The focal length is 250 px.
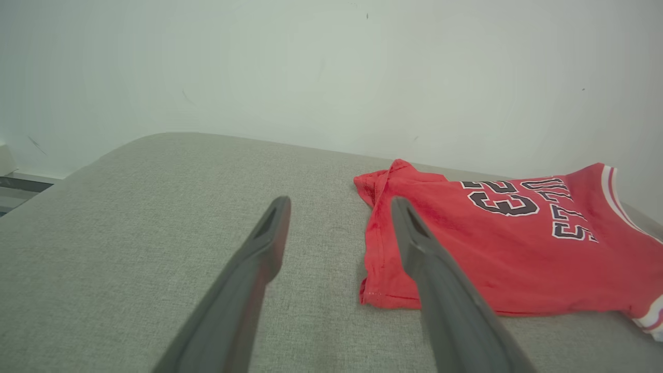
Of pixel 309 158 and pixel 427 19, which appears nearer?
pixel 309 158

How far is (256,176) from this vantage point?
33.3 centimetres

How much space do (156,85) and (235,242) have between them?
555 millimetres

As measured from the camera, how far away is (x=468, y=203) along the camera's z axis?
0.303m

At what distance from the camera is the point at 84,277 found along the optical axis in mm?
189

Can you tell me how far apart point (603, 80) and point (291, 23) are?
77.1 centimetres

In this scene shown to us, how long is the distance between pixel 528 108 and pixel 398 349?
70.8cm

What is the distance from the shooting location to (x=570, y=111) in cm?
61.6

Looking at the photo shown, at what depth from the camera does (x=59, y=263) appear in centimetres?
19.5

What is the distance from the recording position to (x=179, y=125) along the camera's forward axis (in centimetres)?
61.6

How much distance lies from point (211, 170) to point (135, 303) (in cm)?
19.5

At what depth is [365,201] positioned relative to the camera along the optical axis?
315 mm

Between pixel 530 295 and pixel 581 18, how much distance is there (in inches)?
27.23

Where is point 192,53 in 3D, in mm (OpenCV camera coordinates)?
(-307, -322, 540)

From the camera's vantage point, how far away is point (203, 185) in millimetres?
305

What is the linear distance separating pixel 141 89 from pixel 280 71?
335 millimetres

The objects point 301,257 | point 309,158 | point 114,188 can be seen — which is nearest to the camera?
point 301,257

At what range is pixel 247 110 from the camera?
1.981ft

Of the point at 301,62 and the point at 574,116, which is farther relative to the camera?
the point at 574,116

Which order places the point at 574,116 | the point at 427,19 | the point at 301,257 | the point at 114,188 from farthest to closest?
1. the point at 574,116
2. the point at 427,19
3. the point at 114,188
4. the point at 301,257

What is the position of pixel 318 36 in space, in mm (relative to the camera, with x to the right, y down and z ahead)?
(-29, -350, 533)

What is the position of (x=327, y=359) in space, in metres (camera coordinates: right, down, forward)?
(-0.003, 0.113, 0.173)

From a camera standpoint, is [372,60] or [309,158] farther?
[372,60]
